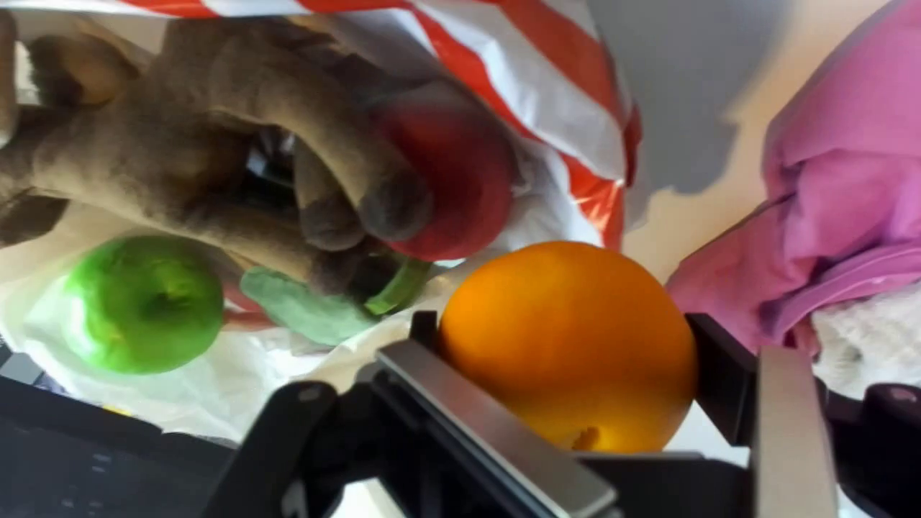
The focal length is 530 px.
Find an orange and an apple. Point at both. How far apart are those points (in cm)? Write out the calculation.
Orange: pixel (568, 324), depth ≈ 12.9 cm
Apple: pixel (147, 306), depth ≈ 27.9 cm
Offset in the image plane ≈ 19.2 cm
Depth offset = 27.9 − 12.9 = 15.0 cm
Distance = √(offset in the image plane² + depth offset²) = √(19.2² + 15.0²) = 24.4 cm
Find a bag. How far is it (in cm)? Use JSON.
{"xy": [547, 80], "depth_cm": 16.2}
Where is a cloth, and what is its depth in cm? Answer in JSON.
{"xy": [849, 188], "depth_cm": 23.0}
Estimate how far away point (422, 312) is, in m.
0.156
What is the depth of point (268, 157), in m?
0.242
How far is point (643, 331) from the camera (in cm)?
13.2
